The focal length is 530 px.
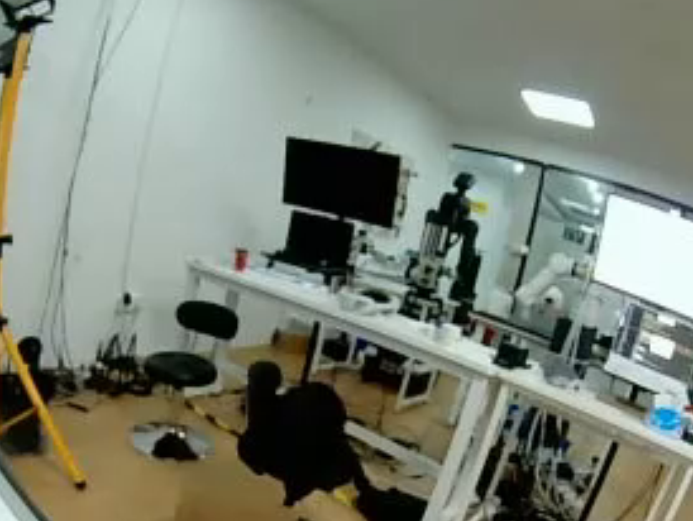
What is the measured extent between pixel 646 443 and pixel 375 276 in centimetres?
204.2

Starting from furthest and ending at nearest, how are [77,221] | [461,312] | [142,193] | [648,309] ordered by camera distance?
[461,312], [142,193], [77,221], [648,309]

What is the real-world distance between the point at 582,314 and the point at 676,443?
128.1 cm

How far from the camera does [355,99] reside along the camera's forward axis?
4.39m

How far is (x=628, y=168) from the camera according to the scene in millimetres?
5064

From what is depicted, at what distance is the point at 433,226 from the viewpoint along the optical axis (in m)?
3.27

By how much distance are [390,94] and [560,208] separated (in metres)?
2.20

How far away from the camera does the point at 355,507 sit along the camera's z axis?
6.579ft

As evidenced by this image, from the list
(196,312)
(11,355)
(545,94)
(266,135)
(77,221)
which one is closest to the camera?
(11,355)

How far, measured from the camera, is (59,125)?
7.717ft

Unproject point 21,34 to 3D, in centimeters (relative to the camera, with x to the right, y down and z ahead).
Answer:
(-102.5, -84.6, 145.9)

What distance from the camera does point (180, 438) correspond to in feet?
6.89

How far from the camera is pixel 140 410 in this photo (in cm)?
241.0

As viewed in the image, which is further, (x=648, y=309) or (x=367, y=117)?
(x=367, y=117)

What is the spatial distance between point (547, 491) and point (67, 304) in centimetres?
271.0

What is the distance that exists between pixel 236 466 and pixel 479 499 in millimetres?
1142

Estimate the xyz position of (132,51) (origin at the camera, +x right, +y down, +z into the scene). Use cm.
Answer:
(-109.3, -120.7, 262.1)

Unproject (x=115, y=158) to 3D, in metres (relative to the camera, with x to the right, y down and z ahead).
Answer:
(-1.206, -0.604, 2.666)

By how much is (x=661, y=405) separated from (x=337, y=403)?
1085 millimetres

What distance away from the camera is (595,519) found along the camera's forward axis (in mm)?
2432

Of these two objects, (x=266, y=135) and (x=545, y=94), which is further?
(x=545, y=94)

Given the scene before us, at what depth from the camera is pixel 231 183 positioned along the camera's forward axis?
135.03 inches

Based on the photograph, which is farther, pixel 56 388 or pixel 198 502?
pixel 56 388
